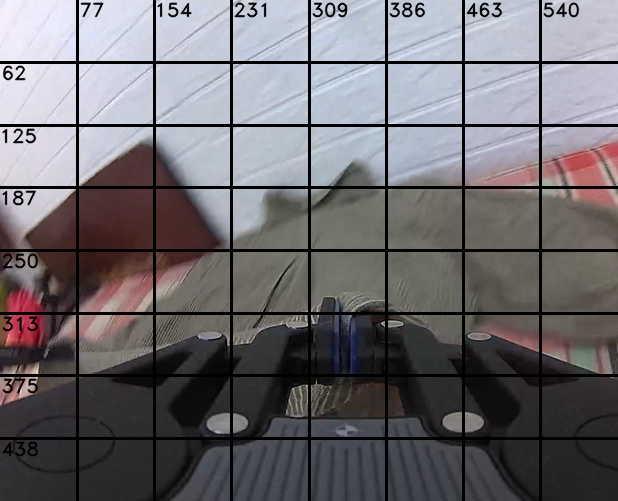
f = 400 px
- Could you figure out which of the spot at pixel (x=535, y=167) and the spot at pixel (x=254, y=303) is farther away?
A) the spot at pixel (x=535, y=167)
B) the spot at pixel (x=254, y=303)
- B
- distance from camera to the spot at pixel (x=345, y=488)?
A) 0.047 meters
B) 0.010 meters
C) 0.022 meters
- A
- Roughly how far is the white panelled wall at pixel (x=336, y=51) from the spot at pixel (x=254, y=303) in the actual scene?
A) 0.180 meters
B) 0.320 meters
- B
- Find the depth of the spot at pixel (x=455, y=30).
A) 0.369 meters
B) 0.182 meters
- A
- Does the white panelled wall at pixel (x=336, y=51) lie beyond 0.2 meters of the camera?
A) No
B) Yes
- B
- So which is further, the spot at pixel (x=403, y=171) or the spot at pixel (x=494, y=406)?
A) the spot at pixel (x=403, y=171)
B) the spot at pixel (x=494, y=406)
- A
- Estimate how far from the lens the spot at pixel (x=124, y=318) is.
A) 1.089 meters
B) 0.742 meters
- B
